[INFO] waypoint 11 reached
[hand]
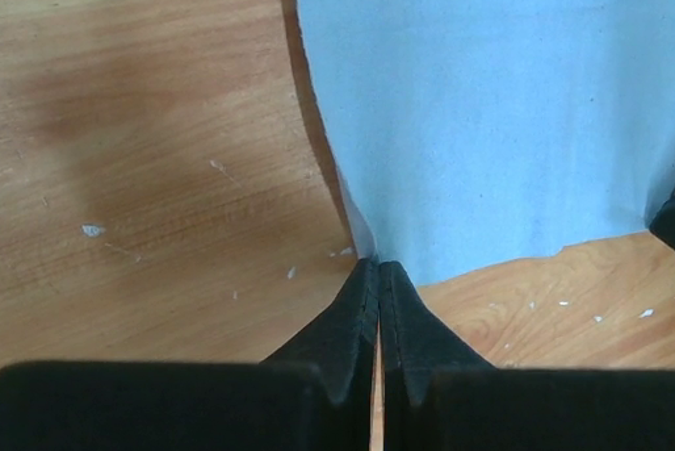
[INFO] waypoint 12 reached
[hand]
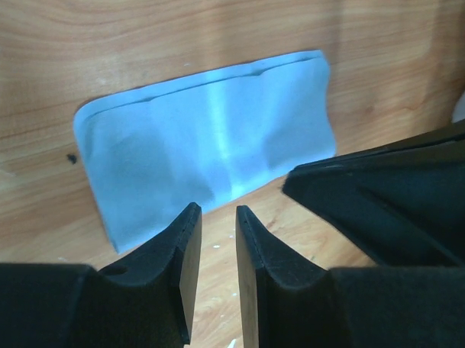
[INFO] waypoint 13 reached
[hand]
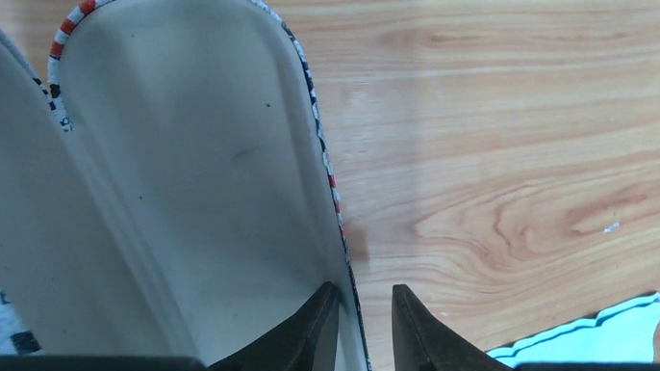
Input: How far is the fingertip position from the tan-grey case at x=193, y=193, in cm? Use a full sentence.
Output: The Euclidean distance from the gripper fingertips to the tan-grey case at x=193, y=193 is 6.6 centimetres.
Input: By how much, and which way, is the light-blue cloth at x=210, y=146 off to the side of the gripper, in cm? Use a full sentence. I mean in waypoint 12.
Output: The horizontal offset in the image from the tool tip to the light-blue cloth at x=210, y=146 is 0.4 centimetres to the left.
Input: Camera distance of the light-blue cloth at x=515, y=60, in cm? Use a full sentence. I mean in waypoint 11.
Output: The camera is separated from the light-blue cloth at x=515, y=60 by 15.1 centimetres.
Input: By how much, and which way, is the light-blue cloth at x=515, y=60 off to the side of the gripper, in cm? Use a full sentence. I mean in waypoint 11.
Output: The side offset from the fingertips to the light-blue cloth at x=515, y=60 works out to 3.5 centimetres to the right.
